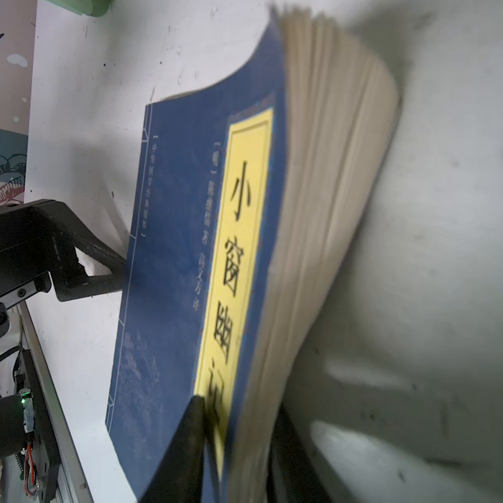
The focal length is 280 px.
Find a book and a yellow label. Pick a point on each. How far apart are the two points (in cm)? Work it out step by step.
Book: pixel (260, 247), depth ≈ 7.0 cm
Yellow label: pixel (240, 198), depth ≈ 7.8 cm
Gap in the image plane ≈ 1.4 cm
Depth gap = 7.8 − 7.0 = 0.8 cm
Total distance = √(gap in the image plane² + depth gap²) = √(1.4² + 0.8²) = 1.6 cm
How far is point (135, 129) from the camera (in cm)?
17.3
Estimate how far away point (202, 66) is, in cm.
12.3
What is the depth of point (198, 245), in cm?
10.6
